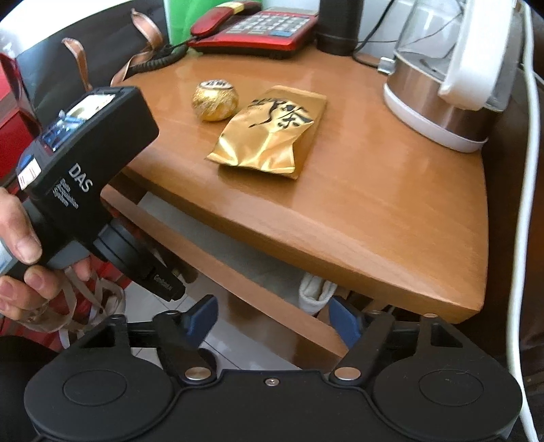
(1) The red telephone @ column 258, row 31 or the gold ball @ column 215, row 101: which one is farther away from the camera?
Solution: The red telephone
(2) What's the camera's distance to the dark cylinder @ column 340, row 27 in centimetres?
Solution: Roughly 28.3 centimeters
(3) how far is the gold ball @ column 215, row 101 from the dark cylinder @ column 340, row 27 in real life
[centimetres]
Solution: Roughly 28.7 centimeters
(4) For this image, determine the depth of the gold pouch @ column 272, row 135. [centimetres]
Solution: Roughly 15.6 centimeters
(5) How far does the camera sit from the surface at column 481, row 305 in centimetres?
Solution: Roughly 11.6 centimeters
